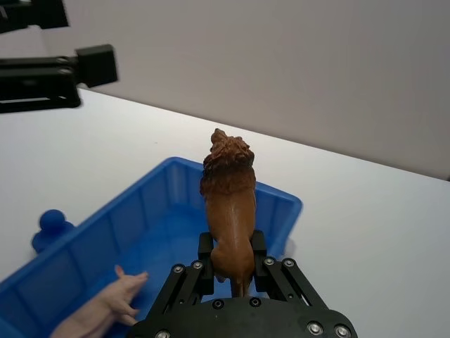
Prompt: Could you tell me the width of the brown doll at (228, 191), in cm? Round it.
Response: roughly 3 centimeters

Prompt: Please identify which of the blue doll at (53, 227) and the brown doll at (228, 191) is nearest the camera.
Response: The brown doll, I think.

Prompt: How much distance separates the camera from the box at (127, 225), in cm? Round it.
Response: I'd say 31 centimeters.

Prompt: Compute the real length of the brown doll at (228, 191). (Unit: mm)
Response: 80 millimeters end to end.

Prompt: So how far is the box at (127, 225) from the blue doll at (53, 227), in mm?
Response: 85 millimeters

